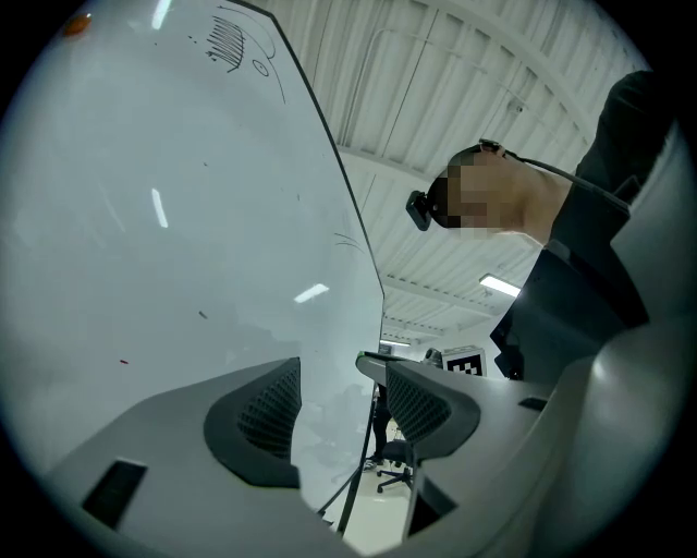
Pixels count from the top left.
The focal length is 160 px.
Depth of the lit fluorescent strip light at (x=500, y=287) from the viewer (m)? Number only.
1.813
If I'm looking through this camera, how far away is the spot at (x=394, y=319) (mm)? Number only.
4264
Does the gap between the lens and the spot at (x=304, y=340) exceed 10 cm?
Yep.
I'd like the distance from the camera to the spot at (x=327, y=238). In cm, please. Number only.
32.4
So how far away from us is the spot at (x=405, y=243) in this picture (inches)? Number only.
82.2
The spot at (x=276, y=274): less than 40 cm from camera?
Yep.
